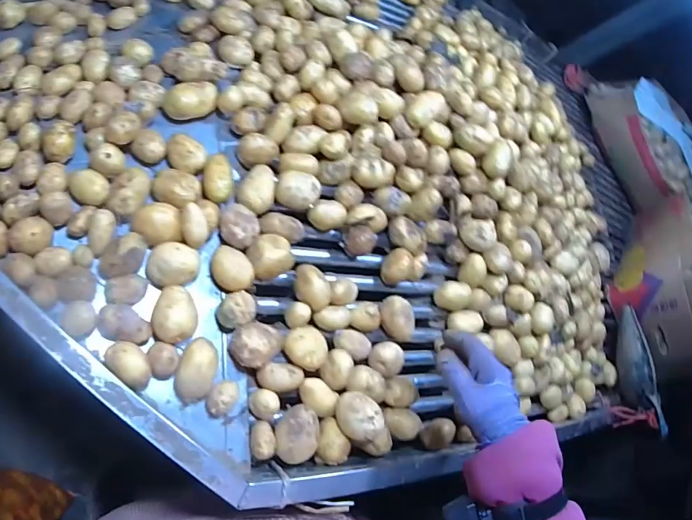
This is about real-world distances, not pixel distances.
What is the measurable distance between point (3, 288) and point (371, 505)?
1.218 m

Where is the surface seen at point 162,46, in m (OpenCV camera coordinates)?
(-0.221, -0.294, 0.509)

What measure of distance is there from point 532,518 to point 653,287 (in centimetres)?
75.2

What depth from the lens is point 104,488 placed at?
2.929 ft

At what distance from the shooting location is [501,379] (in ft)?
1.347

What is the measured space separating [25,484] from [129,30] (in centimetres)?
90.1

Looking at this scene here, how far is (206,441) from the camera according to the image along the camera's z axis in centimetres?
40.1

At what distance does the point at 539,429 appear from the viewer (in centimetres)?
38.2

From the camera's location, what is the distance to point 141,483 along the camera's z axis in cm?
93.1

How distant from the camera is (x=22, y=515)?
0.569 meters

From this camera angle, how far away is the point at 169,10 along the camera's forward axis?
1.828 ft

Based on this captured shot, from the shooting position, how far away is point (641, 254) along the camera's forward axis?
2.849 feet

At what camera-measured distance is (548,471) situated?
347 mm

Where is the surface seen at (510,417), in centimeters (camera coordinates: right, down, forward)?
(16.3, 13.9, 38.6)

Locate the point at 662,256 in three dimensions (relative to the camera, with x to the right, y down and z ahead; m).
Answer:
(0.714, -0.045, 0.813)
